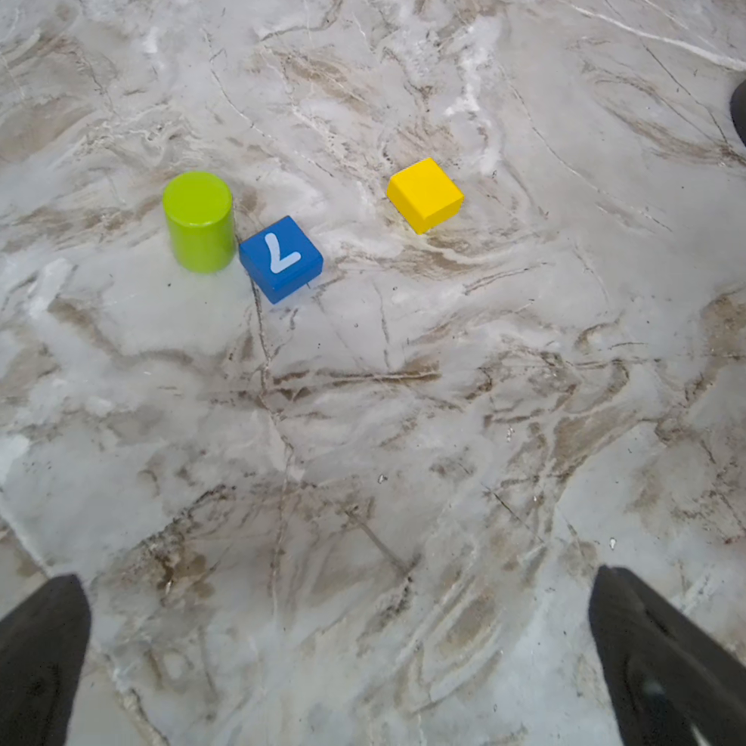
Cutting a strip off one side of this photo to lose the lime cylinder seen at (198, 196) but keep the yellow wooden cube seen at (425, 196), which side should I cut, left or right? -> left
To keep the lime cylinder seen at (198, 196) from colliding with the yellow wooden cube seen at (425, 196), which sideways direction in the image should it not be moved, left or right? -> right
